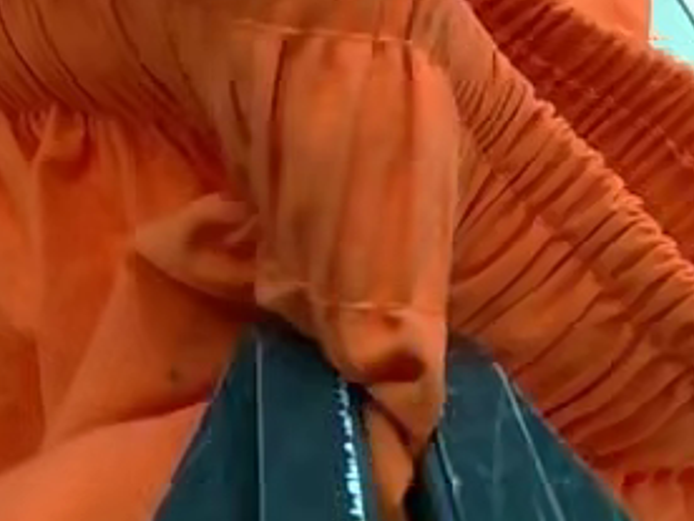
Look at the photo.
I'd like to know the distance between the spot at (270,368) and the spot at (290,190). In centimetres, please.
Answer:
Around 1.4 centimetres
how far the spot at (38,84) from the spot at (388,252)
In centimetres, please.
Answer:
Around 5.5 centimetres
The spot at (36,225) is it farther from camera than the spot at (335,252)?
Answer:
Yes
